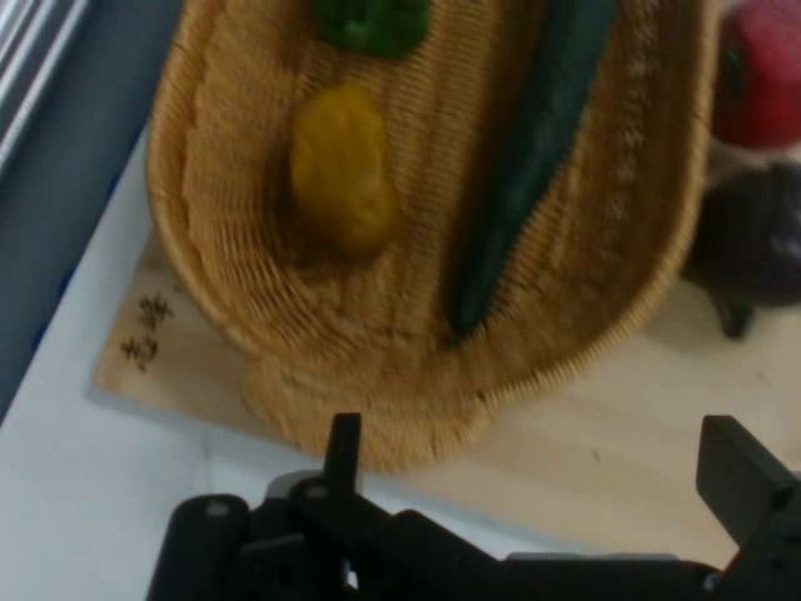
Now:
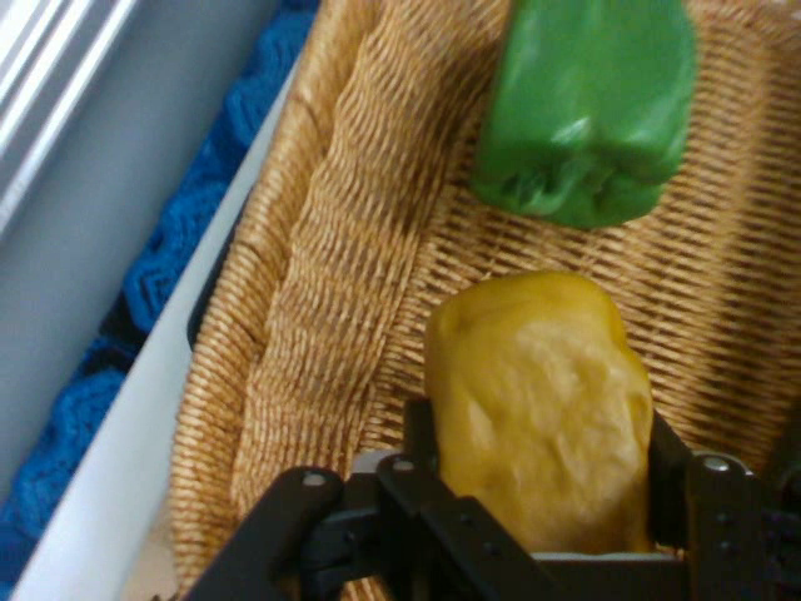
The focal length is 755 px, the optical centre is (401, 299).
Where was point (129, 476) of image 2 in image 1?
[122, 241]
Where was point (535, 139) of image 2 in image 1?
out of view
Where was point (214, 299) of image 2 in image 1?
[162, 79]
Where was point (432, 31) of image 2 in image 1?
out of view
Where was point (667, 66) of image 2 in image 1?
out of view
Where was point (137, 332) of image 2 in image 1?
hidden
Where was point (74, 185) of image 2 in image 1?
[65, 119]
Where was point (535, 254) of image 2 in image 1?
[368, 77]
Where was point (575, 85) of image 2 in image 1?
out of view
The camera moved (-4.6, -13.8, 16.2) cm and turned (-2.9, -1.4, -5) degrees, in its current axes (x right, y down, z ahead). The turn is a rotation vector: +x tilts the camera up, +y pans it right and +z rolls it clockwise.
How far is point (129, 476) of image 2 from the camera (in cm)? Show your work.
Match in image 1: (122, 241)
Lens distortion: small
Without the rotation = (122, 241) rotated by (2.9, 1.4, 5) degrees = (149, 180)
Shift in y = 180 - 476 = -296 px
Pixels from centre = 180 - 299 = -119 px
Depth = (focal length * move down - pixels from centre * move ahead) / shift = (755 * (-13.8) - (-119) * 16.2) / (-296) = (-10419 - (-1927.8)) / (-296) = -8491.2 / (-296) = 28.7 cm
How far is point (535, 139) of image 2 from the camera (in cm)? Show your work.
Match in image 1: out of view, so can't triangulate
Estimated depth ≈ 23.0 cm
